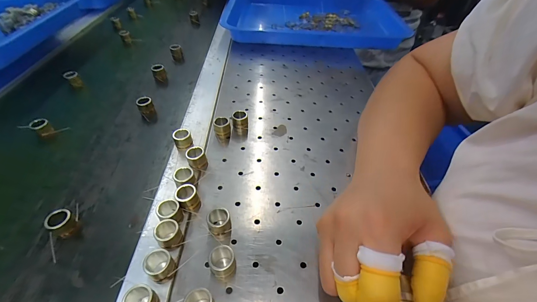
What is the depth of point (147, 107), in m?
0.37
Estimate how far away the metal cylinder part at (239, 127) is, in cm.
34.6
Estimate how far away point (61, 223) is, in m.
0.24
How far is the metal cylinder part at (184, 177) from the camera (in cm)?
27.6
